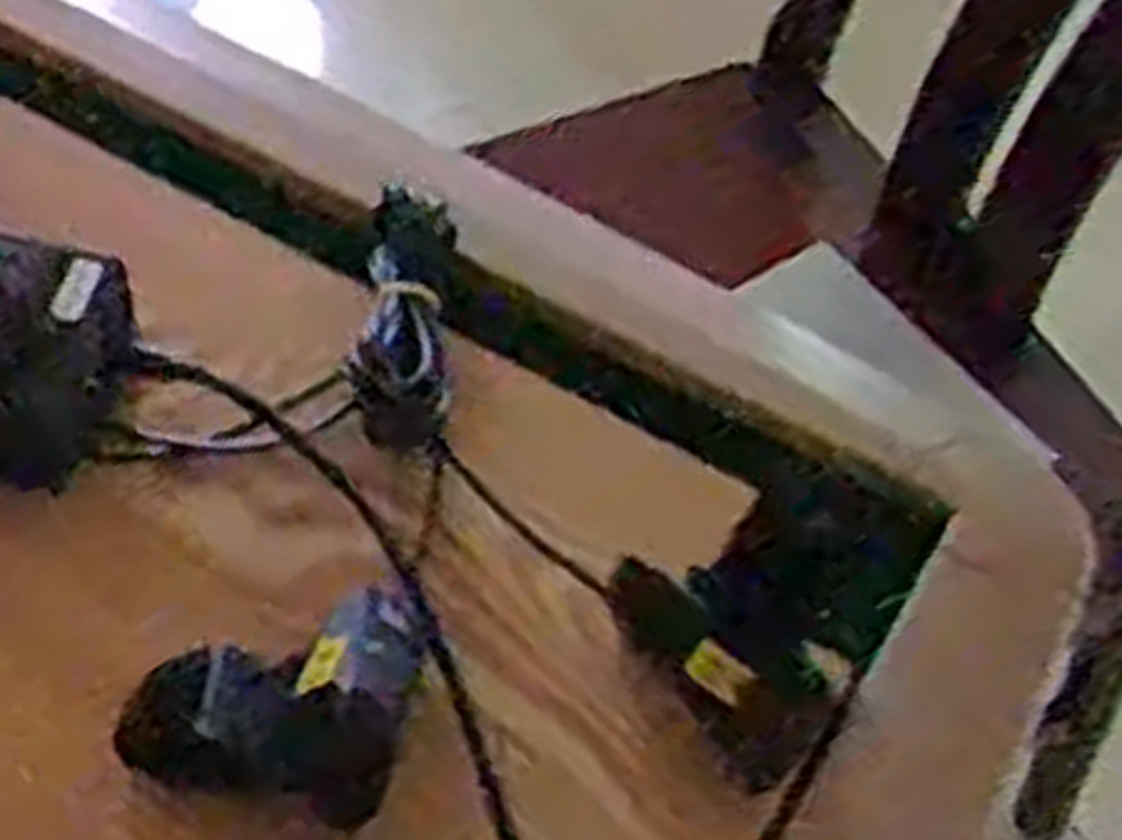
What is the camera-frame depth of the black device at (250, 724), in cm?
56.6
